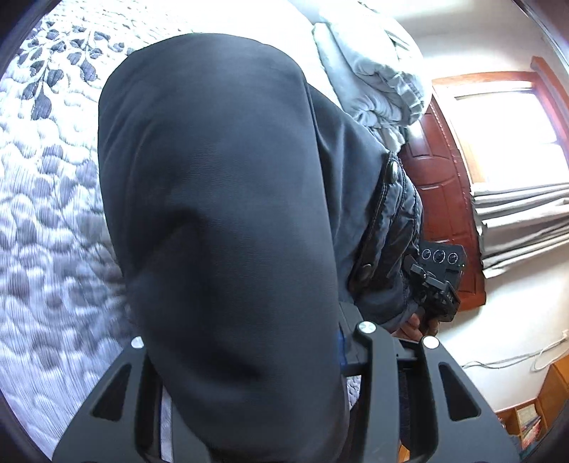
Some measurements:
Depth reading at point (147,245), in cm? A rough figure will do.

6 centimetres

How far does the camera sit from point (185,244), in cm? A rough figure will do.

6 centimetres

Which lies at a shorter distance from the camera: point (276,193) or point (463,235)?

point (276,193)

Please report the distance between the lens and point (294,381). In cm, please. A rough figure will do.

6 centimetres

